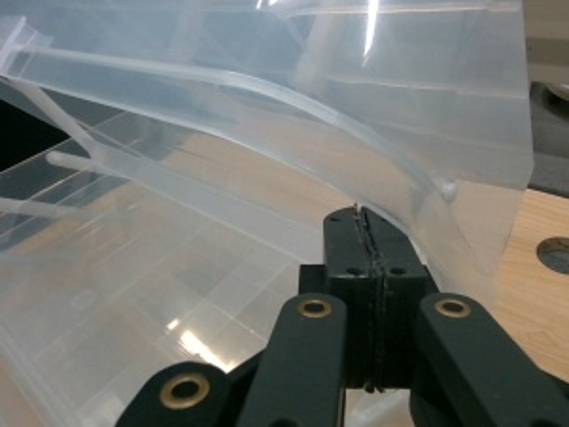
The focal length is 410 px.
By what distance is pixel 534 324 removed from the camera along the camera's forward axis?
0.306 m

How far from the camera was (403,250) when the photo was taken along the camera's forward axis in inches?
3.55

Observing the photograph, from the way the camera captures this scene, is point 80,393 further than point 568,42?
No

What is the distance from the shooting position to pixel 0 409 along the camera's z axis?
351mm

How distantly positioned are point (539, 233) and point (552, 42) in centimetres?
107.4

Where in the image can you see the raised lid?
(301,65)

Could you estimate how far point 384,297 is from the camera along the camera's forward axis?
0.264ft

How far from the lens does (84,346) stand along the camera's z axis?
1.214ft

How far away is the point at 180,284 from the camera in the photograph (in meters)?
0.386

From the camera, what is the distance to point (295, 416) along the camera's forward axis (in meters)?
0.050

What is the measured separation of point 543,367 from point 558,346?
23 millimetres

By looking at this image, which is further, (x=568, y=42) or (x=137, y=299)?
(x=568, y=42)

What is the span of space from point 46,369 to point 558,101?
2043 millimetres

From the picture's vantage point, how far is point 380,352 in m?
0.083

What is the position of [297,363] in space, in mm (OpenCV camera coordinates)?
(2, 22, 59)

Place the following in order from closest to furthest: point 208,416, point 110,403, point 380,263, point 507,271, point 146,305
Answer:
point 208,416, point 380,263, point 110,403, point 507,271, point 146,305

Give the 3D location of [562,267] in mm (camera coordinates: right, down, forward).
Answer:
(247, 48, 342)

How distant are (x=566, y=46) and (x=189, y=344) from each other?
4.363 feet
